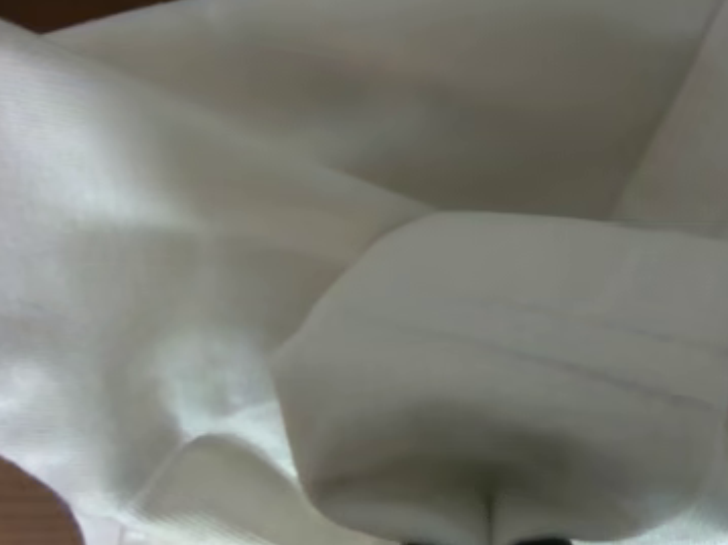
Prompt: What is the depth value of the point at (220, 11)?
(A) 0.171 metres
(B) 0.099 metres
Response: B

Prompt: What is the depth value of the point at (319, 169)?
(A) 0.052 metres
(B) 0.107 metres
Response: B

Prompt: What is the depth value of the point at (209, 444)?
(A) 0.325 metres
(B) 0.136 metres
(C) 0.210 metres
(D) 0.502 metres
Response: B

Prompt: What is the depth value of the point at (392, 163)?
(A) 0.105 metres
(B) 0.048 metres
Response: A

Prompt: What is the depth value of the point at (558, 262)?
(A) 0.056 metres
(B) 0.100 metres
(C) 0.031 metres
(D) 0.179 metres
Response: B

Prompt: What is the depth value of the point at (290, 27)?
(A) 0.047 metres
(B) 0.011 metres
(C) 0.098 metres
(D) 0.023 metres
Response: C

